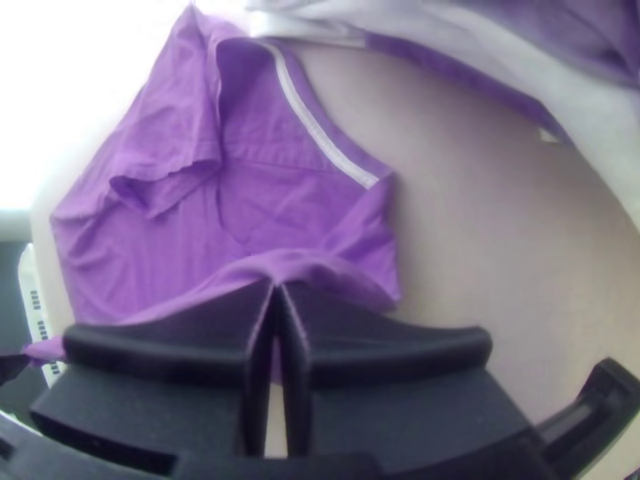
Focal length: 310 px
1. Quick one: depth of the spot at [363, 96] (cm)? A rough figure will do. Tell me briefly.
19 centimeters from the camera.
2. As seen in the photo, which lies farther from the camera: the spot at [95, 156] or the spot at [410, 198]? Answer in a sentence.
My answer is the spot at [95, 156].
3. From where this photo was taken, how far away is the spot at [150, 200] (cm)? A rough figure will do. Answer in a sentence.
It's roughly 28 centimeters from the lens.
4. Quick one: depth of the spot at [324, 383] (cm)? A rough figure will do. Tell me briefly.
Roughly 4 centimeters from the viewpoint.
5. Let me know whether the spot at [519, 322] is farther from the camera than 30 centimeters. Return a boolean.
false
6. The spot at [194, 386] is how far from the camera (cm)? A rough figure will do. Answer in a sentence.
I'd say 4 centimeters.
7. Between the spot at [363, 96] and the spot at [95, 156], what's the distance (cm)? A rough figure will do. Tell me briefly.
40 centimeters or so.
